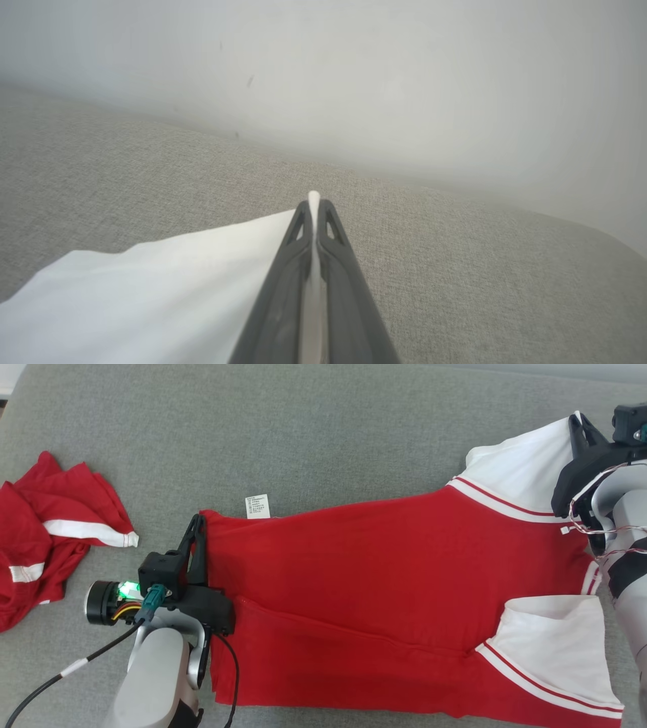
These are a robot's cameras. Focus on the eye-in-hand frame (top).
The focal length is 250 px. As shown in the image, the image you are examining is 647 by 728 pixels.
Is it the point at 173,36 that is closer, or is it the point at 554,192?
the point at 173,36

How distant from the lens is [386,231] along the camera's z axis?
0.183 m

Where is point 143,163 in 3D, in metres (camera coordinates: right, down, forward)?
(-0.148, -0.030, 0.200)

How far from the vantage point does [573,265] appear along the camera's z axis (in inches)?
7.23

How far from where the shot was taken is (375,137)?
33.2cm

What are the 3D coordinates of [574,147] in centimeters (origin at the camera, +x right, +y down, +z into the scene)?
(30.6, -6.6, 29.2)

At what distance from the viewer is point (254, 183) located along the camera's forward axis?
20.1 centimetres

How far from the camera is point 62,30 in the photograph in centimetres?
29.2

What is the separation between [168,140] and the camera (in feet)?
0.747

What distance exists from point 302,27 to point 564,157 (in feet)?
1.159

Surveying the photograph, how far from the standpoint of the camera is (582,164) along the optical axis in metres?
0.306

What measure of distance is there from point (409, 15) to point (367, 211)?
196mm

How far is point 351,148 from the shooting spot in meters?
0.351

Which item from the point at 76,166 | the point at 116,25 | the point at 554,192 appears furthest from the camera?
the point at 554,192

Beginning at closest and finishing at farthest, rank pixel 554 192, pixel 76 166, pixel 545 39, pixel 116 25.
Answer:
pixel 76 166, pixel 545 39, pixel 116 25, pixel 554 192

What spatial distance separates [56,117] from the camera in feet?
0.755

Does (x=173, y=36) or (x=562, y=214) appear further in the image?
(x=562, y=214)

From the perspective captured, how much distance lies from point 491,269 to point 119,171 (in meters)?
0.285

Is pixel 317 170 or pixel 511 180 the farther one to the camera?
pixel 511 180

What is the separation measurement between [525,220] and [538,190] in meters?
0.182

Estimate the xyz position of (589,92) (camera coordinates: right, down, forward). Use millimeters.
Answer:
(280, -115, 248)

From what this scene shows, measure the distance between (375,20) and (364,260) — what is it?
23.3 cm

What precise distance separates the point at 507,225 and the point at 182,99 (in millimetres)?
409
